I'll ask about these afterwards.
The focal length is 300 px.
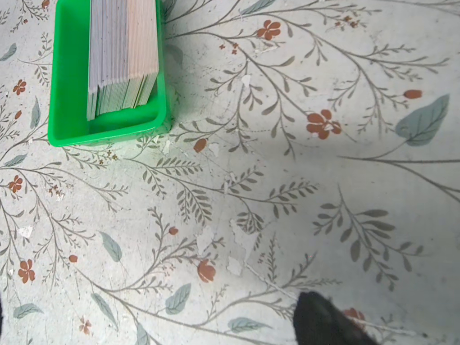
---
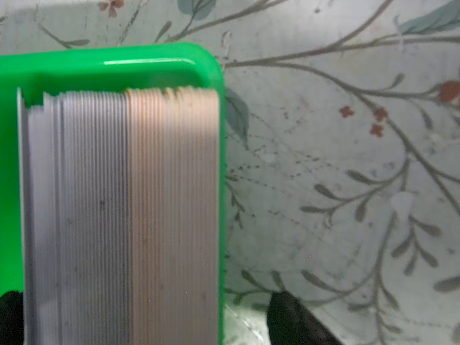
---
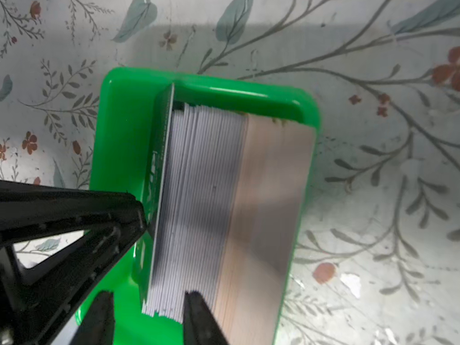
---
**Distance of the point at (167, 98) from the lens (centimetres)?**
12.1 cm.

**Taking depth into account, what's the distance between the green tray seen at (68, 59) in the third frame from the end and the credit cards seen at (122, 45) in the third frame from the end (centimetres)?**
6.3 cm.

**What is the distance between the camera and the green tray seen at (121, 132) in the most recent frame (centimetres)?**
14.6 cm.

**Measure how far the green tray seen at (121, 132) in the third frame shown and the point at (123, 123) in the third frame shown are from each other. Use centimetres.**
0.5 cm.

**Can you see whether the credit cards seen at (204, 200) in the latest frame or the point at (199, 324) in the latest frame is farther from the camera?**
The credit cards seen at (204, 200) in the latest frame.

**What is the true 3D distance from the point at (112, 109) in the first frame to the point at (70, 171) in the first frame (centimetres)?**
6.4 cm.

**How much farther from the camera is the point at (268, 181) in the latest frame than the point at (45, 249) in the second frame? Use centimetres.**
3.8 cm.

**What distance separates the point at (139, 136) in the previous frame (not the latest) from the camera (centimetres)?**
7.2 cm.

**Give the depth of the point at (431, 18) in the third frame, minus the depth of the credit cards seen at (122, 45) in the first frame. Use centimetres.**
-5.7 cm.

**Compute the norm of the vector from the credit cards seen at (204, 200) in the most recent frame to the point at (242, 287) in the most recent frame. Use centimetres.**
3.3 cm.

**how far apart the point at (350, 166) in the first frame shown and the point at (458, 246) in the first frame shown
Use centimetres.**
5.7 cm.

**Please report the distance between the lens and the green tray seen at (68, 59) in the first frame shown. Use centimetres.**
21.8 cm.

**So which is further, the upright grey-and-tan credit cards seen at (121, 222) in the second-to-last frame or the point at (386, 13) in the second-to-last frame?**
The point at (386, 13) in the second-to-last frame.

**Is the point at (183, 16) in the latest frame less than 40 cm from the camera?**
Yes.

